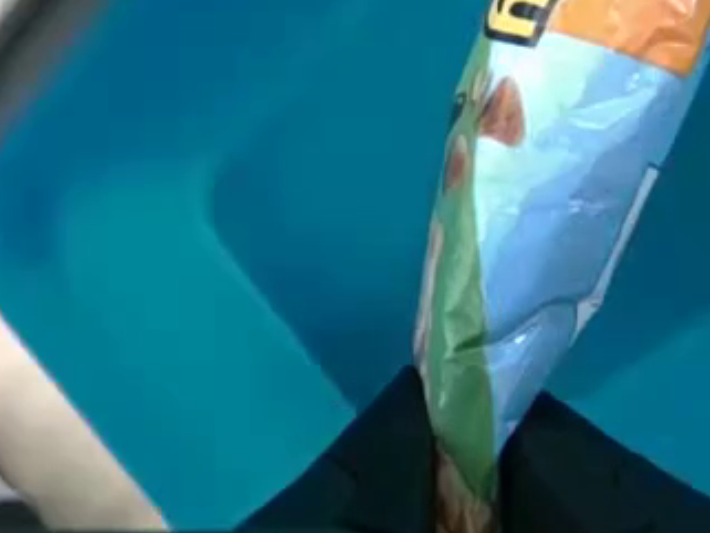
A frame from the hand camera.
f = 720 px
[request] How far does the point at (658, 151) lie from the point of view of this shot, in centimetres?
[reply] about 6.7 cm
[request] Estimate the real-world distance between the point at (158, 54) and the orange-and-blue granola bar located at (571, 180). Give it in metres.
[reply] about 0.141 m
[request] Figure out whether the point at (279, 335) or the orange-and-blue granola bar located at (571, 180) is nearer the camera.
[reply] the orange-and-blue granola bar located at (571, 180)
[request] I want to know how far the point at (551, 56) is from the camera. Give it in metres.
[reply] about 0.066 m
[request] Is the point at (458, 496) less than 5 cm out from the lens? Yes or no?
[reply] no
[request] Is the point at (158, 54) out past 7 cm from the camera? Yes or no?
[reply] yes
